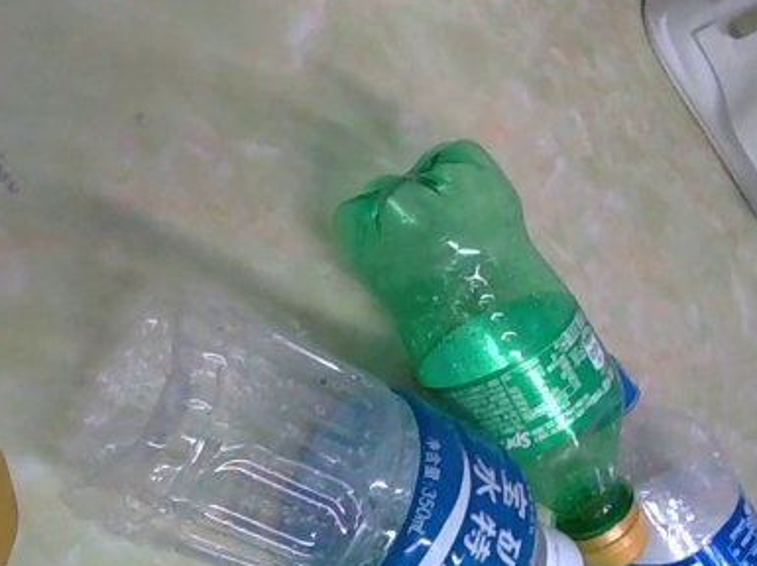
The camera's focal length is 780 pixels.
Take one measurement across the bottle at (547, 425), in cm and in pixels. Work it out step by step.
Real size ≈ 15.8 cm
Edges: (403, 175), (627, 563)
Apparent size = sqrt((627 - 403)^2 + (563 - 175)^2) = 448 px
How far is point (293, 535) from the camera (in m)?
0.180
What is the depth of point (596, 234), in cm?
38.1
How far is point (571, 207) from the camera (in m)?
0.373
